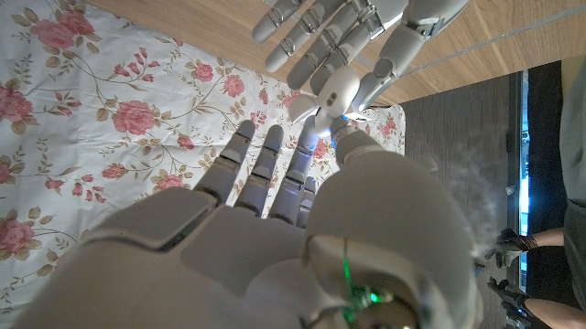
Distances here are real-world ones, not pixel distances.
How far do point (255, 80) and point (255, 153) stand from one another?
0.221 metres

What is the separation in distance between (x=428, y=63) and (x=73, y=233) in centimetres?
95.6

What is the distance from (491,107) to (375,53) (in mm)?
1402

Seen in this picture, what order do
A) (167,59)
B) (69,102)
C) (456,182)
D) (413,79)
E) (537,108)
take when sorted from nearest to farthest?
(69,102), (167,59), (413,79), (537,108), (456,182)

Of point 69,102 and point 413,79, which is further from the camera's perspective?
point 413,79

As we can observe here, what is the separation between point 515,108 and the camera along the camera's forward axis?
4.297 feet

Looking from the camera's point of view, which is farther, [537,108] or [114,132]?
[537,108]

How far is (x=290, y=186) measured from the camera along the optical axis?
0.133m

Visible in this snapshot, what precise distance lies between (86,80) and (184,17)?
0.840ft

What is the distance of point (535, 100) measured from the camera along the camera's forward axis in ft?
4.040

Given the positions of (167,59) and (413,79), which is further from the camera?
(413,79)

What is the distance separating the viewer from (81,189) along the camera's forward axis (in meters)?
0.459

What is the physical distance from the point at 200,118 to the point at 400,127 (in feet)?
3.290

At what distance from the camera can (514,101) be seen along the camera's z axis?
1.310 m

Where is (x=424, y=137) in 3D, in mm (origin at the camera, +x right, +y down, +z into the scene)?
(1053, -260, 1677)

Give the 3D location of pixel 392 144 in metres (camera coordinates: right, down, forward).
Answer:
(0.510, -0.132, 1.084)

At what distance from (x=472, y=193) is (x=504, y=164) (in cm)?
25.4

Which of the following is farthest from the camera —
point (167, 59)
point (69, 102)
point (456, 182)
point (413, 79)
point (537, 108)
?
point (456, 182)

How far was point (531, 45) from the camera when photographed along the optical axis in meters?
0.465

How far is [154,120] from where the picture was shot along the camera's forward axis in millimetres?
531

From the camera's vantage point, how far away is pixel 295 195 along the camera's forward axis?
0.425 ft

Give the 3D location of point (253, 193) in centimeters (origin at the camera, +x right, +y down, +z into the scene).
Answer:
(-2.7, 1.2, 12.5)

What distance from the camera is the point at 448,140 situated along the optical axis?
62.56 inches
